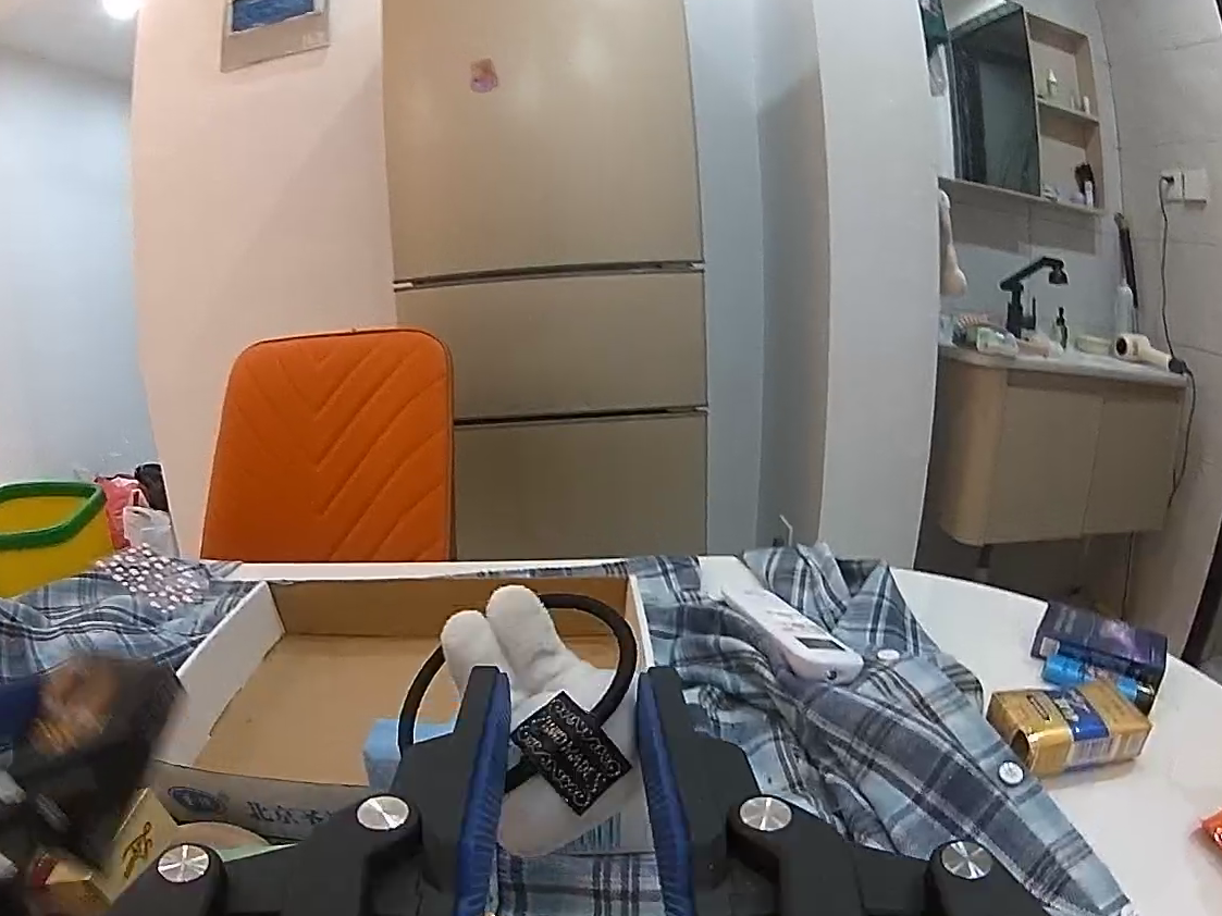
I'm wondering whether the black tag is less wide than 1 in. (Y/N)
Y.
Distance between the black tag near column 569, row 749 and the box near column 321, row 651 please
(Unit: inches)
Around 12.8 in.
